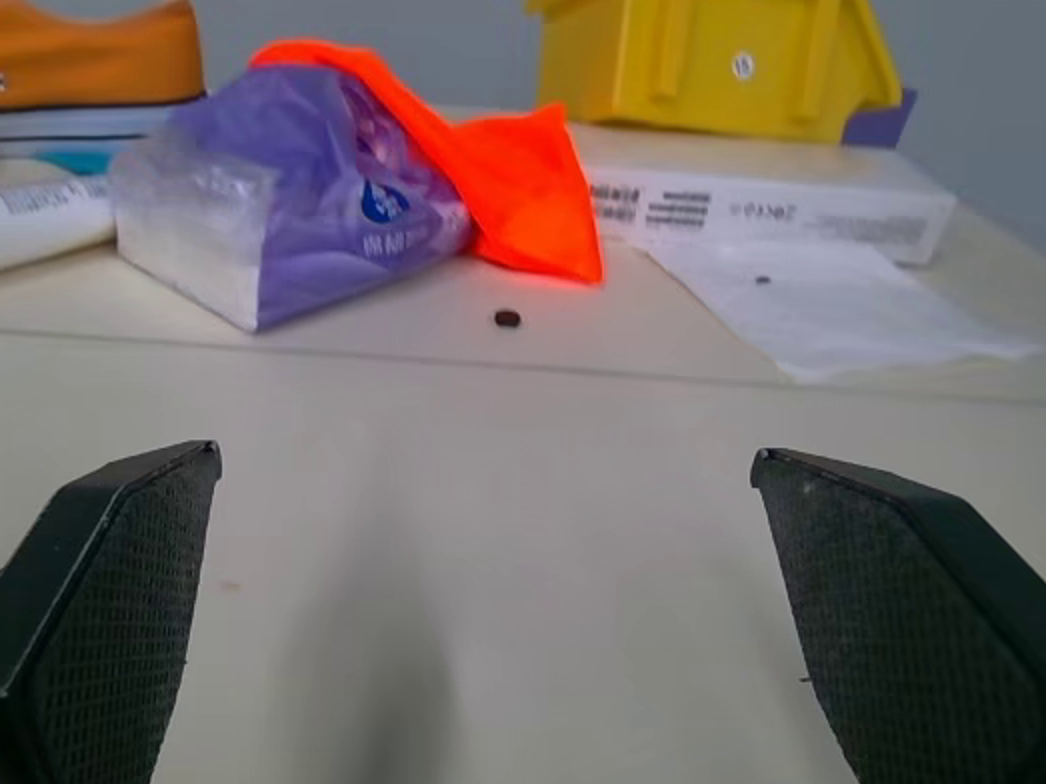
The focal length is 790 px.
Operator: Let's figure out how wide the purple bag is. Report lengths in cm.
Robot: approximately 12.5cm
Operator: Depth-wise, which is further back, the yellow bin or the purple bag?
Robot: the yellow bin
